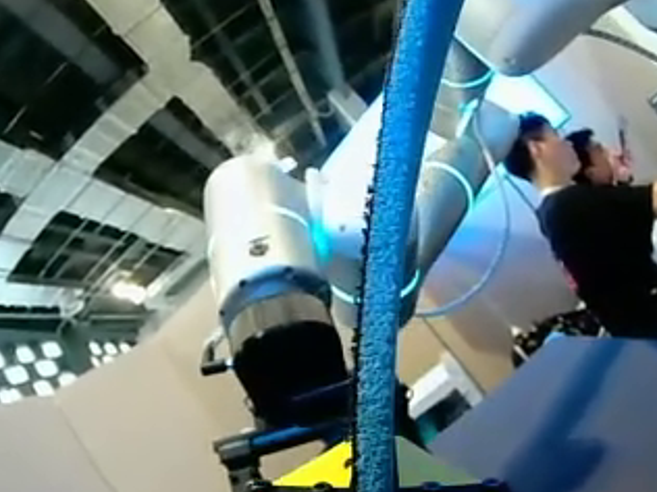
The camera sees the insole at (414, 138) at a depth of 7 cm.
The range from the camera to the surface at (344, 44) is 643 cm.
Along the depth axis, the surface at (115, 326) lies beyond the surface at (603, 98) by 547 cm.
